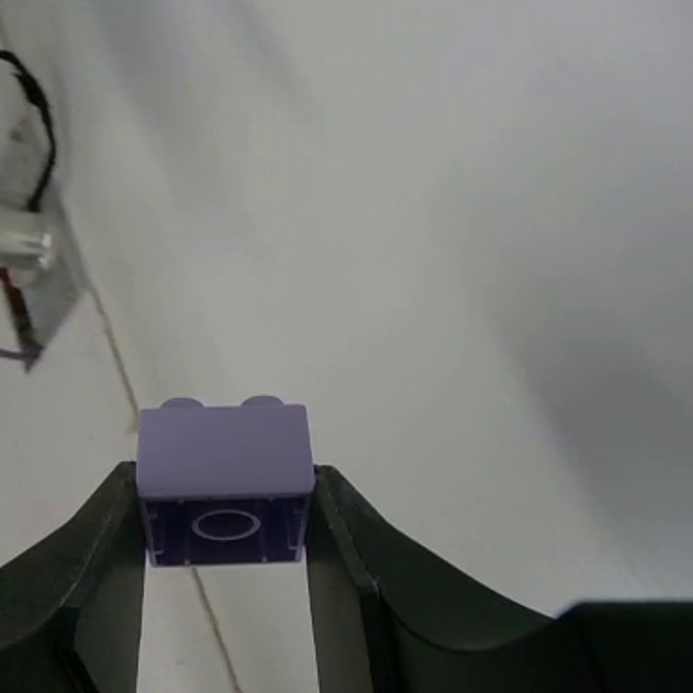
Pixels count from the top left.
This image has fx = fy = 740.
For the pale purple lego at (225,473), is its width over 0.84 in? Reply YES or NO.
YES
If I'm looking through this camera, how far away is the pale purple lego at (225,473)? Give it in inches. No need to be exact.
about 5 in
